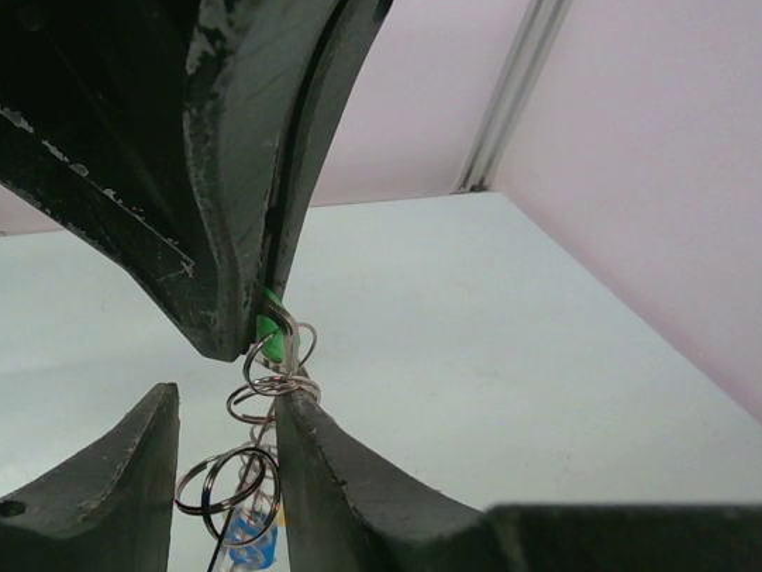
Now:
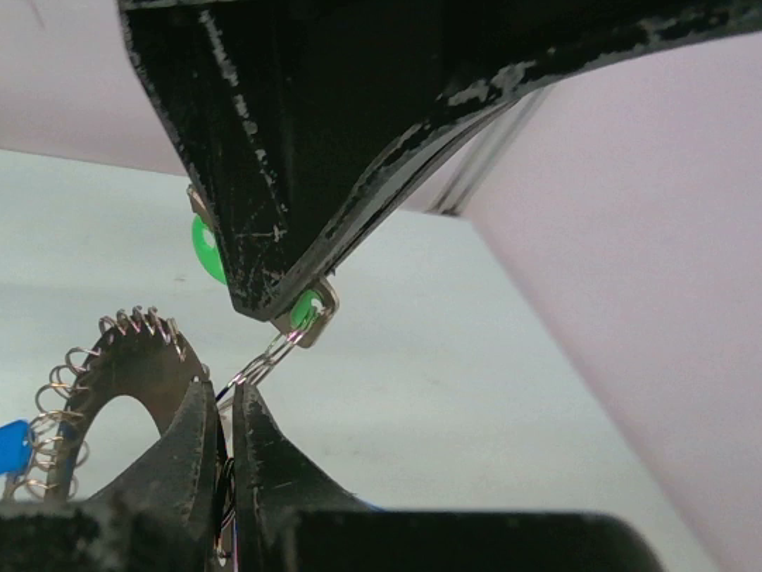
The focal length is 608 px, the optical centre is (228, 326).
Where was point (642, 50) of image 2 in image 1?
moved
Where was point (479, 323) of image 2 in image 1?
[530, 298]
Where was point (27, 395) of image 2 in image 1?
hidden
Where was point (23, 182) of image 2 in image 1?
[33, 263]
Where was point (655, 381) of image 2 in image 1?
[745, 321]
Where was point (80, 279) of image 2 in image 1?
[102, 348]
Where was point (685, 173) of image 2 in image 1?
[724, 89]
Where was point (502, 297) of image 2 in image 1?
[551, 265]
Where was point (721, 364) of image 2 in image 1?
out of view
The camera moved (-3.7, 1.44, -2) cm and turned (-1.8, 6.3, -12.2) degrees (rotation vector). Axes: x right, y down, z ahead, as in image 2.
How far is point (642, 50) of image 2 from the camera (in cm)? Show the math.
Match in image 1: it moved, so can't triangulate
Estimated depth ~ 6.2 cm
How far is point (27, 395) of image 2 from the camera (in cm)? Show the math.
Match in image 1: hidden, so can't triangulate
Estimated depth ~ 44.3 cm
